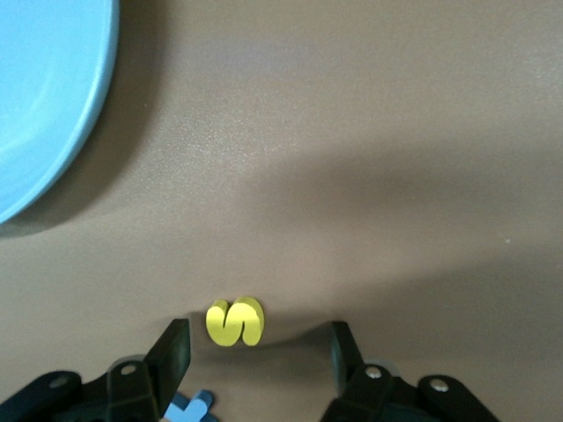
The camera is separated from point (376, 24) by 133 mm.
The camera is separated from point (542, 226) by 135 mm.
The camera is separated from point (455, 158) by 136 mm.
The camera is separated from point (255, 83) by 142 mm.
